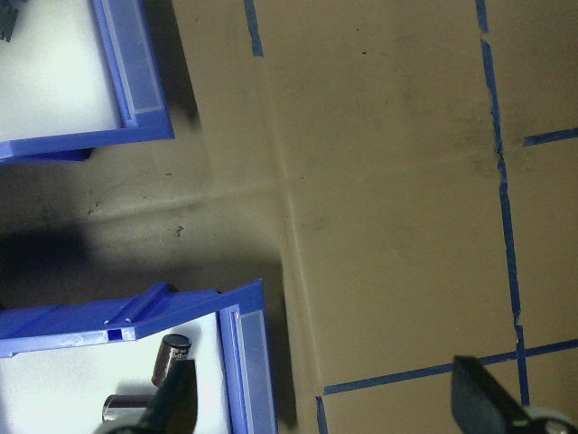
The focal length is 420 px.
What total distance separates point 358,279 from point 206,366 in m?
0.186

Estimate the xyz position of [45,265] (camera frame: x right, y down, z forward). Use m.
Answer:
(-0.264, 0.052, 0.446)

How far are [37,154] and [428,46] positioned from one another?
1.252 ft

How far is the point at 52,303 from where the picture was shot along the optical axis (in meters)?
0.451

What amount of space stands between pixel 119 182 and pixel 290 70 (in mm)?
214

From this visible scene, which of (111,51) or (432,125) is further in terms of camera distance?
(432,125)

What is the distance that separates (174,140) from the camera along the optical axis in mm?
438

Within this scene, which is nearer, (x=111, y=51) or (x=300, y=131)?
(x=111, y=51)

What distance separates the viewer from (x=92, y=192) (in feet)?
1.442

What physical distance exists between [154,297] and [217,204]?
0.113 meters

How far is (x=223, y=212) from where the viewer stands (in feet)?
1.469

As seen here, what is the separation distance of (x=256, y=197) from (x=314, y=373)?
20.9 centimetres

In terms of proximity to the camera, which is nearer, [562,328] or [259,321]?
[259,321]

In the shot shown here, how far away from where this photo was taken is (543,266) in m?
0.470

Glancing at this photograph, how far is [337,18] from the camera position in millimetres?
431

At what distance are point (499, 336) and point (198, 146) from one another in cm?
39.9

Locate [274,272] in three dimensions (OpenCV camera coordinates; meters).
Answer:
(-0.020, 0.062, 0.457)

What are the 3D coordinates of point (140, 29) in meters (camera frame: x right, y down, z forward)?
(-0.139, -0.170, 0.380)

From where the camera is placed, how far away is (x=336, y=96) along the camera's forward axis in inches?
17.31

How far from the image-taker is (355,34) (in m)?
0.434

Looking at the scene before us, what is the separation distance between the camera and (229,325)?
0.396 metres
